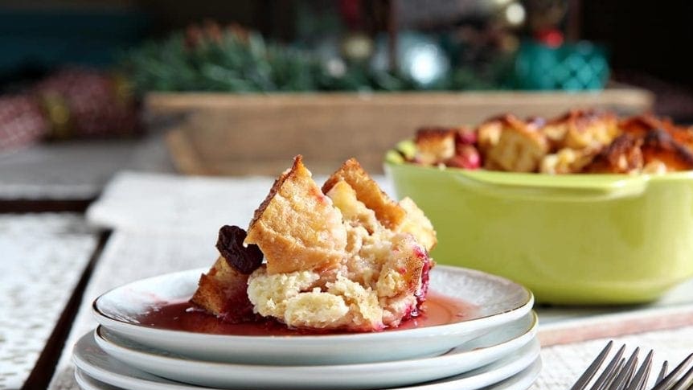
What's the depth to the wooden crate at pixel [336, 125]?
Answer: 131.9 cm
Find the distance between the green casserole dish at pixel [575, 227] and the camera.
Answer: 74.4 cm
How far into the scene is point [573, 277], counting from the camera?
Answer: 75.4 cm
